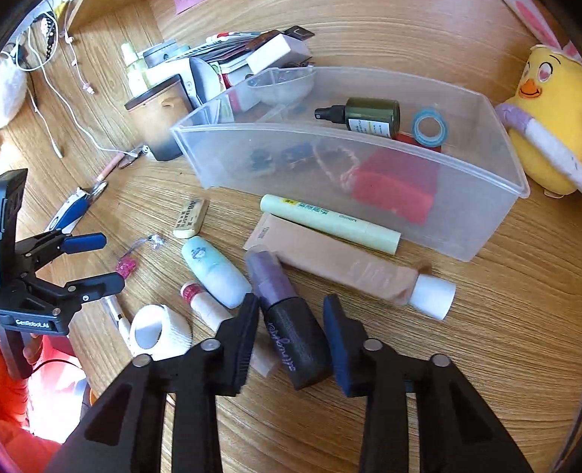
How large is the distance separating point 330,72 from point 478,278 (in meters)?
0.246

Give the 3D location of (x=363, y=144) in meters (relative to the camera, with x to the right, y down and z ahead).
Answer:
(0.036, -0.046, 0.106)

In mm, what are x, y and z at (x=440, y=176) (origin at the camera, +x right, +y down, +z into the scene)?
(74, -30, 95)

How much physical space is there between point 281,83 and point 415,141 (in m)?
0.182

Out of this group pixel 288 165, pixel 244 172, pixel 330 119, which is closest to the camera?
pixel 288 165

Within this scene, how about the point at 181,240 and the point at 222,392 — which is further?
the point at 181,240

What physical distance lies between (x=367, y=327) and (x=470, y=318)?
0.069 metres

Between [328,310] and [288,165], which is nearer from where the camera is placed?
[328,310]

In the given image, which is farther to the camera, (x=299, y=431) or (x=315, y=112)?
(x=315, y=112)

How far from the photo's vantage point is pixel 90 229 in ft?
0.853

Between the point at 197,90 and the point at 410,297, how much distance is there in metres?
0.360

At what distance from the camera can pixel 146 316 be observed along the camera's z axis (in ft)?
0.408

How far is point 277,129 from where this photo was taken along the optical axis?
126 millimetres

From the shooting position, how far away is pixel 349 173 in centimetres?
13.0

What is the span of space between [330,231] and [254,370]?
0.102 meters

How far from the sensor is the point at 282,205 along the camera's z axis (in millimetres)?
173

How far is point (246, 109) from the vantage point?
0.239m

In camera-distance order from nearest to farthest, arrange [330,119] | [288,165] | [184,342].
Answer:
[184,342] < [288,165] < [330,119]

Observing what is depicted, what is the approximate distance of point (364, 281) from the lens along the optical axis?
0.128 m

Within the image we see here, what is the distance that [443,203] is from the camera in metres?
0.107

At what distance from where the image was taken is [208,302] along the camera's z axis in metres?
0.136

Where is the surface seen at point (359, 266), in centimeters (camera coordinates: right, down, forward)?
(4.1, 1.8, 13.6)

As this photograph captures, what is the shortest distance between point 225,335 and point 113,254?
0.711 ft
